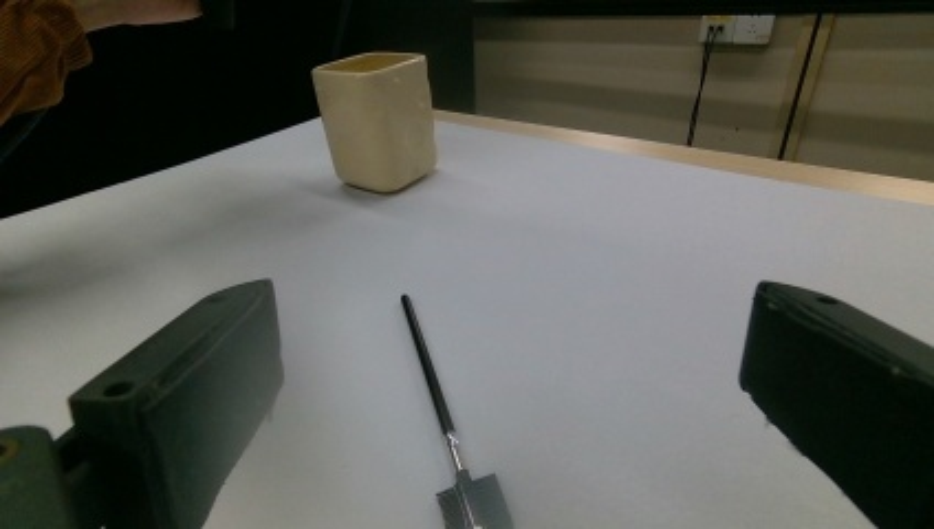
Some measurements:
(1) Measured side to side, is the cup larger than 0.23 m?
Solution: no
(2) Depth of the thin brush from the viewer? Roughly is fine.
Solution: approx. 0.24 m
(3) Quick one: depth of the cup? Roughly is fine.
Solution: approx. 0.40 m
